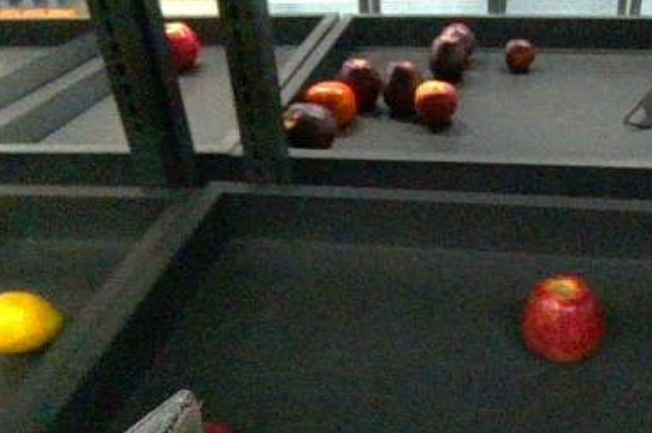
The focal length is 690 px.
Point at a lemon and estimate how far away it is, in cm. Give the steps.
Pixel: (14, 320)
Opposite edges: (15, 291), (15, 353)
Size in pixels = 353 - 291 = 62 px
Physical size ≈ 6.8 cm
Depth = focal length * physical size / size in pixels = 690 * 6.8 / 62 = 75.7 cm
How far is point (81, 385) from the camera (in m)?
0.614
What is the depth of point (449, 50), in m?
1.378
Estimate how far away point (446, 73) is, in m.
1.391
